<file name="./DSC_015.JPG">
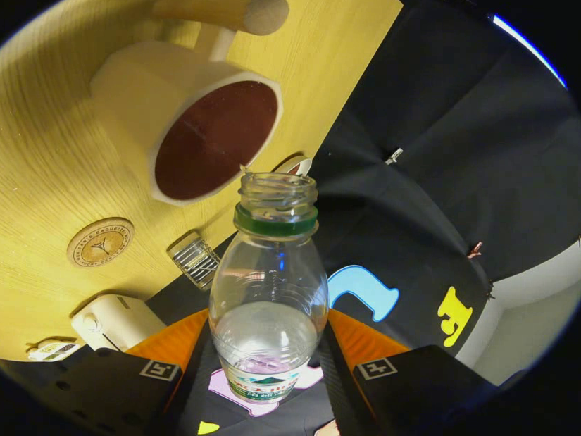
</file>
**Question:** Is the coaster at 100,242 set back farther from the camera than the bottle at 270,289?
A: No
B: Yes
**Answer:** B

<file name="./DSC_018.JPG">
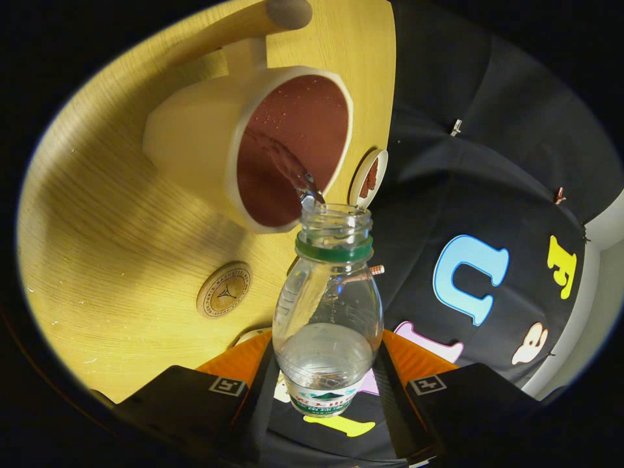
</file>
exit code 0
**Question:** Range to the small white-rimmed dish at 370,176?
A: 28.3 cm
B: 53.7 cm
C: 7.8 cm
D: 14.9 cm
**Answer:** B

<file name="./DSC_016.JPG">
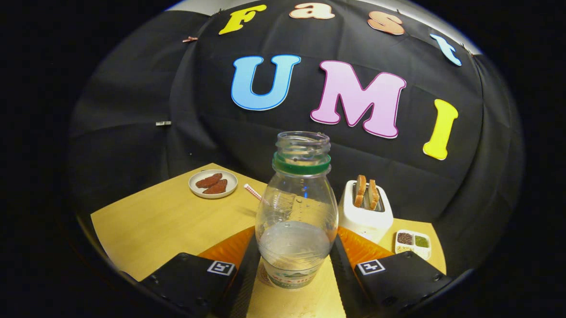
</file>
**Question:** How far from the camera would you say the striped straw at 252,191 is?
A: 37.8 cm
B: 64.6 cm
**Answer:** A

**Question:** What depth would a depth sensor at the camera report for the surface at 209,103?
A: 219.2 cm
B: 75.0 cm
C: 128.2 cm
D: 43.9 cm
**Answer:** B

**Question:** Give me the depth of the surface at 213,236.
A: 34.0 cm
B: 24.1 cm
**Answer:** A

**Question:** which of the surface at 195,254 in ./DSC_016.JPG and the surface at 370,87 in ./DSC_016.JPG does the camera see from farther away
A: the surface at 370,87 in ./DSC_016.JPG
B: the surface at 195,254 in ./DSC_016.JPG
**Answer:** A

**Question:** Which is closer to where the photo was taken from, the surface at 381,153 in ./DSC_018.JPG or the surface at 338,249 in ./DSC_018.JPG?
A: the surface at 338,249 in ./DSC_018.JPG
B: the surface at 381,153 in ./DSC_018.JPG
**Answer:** A

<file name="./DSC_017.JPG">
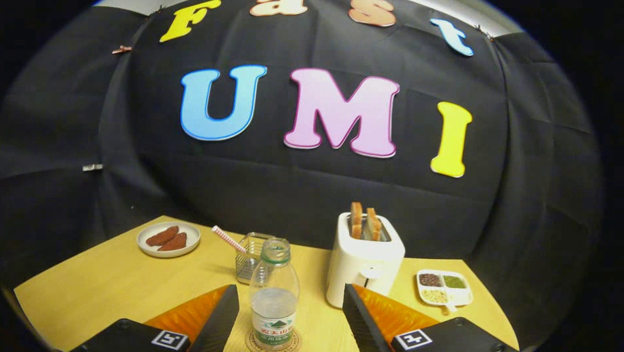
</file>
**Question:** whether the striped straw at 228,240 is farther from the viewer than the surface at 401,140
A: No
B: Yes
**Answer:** A

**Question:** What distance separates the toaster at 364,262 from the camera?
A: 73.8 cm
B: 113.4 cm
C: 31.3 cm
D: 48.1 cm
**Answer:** C

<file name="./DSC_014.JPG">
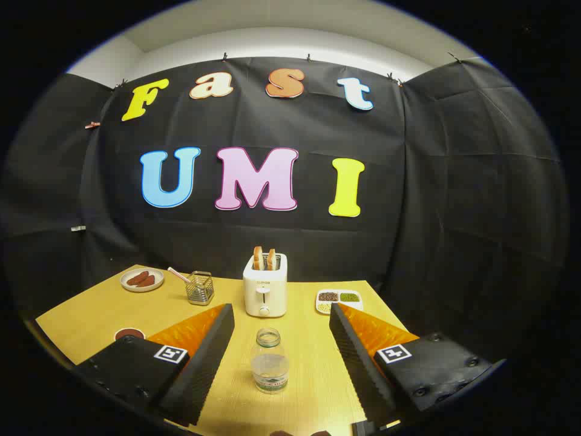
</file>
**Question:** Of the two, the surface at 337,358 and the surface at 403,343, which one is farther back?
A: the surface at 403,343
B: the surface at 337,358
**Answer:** B

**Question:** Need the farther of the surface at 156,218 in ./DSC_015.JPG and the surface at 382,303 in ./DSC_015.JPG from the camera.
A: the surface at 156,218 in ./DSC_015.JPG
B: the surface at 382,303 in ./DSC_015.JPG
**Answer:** B

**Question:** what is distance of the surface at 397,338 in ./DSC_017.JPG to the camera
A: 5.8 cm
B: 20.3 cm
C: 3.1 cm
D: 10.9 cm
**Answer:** A

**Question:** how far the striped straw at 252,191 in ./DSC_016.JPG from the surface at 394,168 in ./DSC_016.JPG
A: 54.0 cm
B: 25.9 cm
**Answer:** A

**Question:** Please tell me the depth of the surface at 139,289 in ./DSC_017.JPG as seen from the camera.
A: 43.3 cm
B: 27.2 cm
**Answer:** B

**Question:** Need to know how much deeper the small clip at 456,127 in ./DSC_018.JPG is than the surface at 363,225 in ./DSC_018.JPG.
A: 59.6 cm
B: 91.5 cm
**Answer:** A

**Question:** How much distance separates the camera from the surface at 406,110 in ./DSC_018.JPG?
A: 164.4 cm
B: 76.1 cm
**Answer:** B

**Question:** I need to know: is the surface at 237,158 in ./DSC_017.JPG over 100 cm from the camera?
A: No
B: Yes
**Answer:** A

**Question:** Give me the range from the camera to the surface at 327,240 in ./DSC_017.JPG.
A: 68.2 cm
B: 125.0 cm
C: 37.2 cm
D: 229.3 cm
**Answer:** A

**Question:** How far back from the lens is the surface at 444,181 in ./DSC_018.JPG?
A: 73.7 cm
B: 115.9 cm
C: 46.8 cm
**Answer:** A

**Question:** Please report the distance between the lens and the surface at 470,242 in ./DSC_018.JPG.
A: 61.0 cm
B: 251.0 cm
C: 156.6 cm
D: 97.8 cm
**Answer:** A

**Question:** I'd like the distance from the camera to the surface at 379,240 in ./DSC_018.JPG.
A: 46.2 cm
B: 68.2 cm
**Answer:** B

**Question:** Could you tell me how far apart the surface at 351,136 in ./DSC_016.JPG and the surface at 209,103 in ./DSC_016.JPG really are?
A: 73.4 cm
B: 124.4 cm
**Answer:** A

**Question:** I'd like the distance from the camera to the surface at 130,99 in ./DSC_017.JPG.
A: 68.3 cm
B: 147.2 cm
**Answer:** A

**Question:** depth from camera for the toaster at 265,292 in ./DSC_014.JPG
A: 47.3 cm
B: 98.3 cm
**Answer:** A

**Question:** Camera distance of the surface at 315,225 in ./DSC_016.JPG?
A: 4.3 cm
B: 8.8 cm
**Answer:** B

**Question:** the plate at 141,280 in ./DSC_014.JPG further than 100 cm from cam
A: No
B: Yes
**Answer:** A

